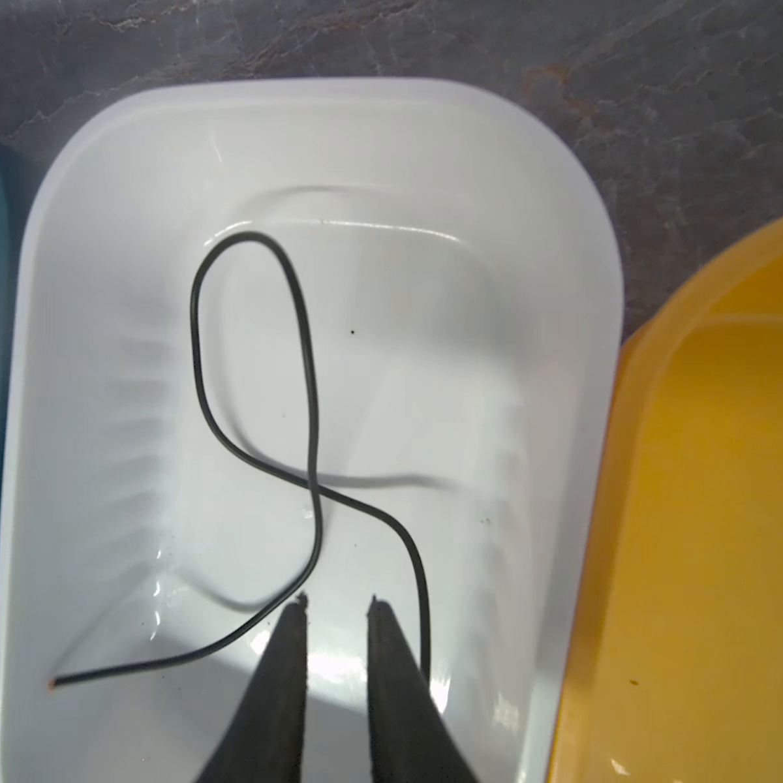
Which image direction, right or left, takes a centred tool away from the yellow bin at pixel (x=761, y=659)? left
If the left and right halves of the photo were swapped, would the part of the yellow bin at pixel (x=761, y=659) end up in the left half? yes
